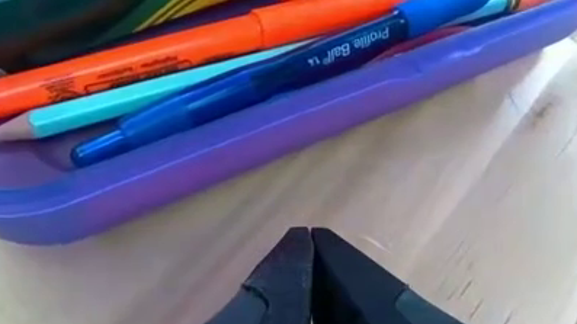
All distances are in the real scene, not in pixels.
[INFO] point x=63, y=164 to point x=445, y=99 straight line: 5 in
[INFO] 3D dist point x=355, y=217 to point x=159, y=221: 2 in
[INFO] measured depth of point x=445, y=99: 6 in
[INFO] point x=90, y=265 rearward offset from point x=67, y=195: 1 in
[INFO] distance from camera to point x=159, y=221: 4 in
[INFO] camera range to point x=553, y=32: 6 in
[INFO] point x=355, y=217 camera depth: 5 in
